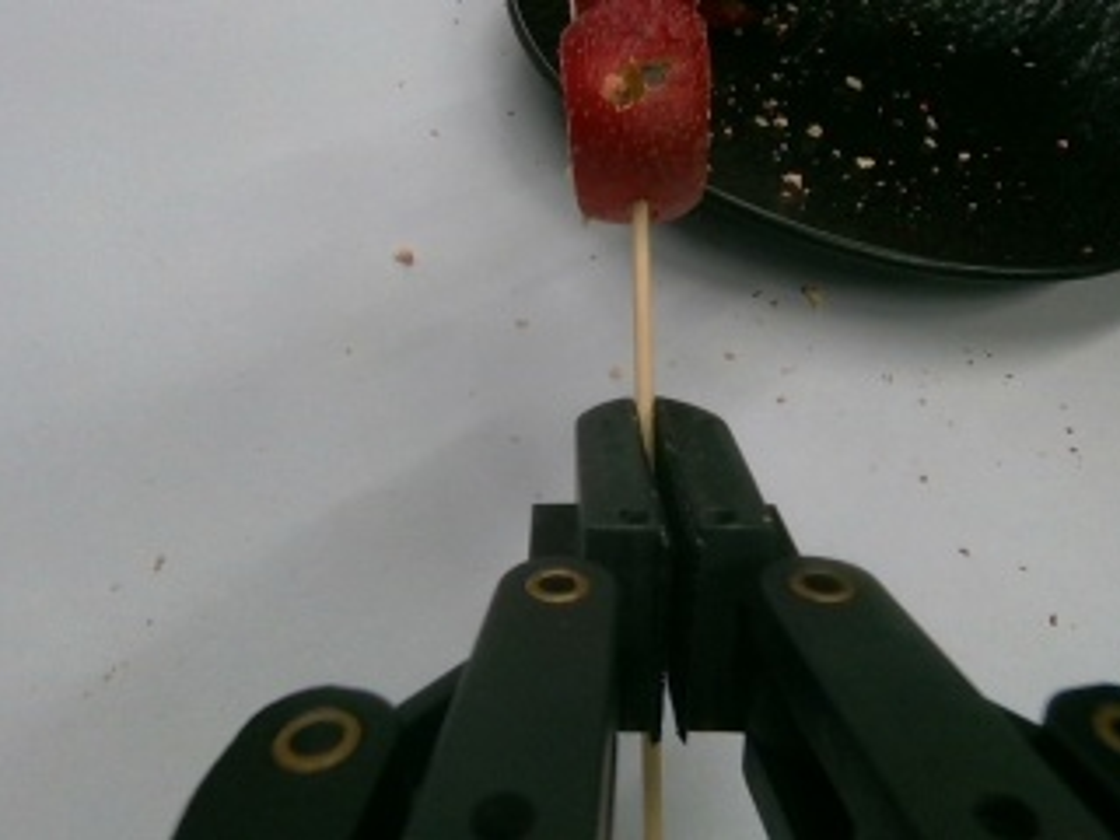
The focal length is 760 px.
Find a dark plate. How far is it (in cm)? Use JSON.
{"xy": [978, 138], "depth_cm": 21.6}
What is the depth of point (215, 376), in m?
0.151
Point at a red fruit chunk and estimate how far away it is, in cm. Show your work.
Location: (635, 57)
Edges: (568, 112), (708, 112)
Size in pixels = 708 - 568 = 140 px
Actual size ≈ 1.6 cm
Depth = focal length × actual size / size in pixels = 760 × 1.6 / 140 = 8.7 cm
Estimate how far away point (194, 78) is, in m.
0.204
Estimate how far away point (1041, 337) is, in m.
0.186
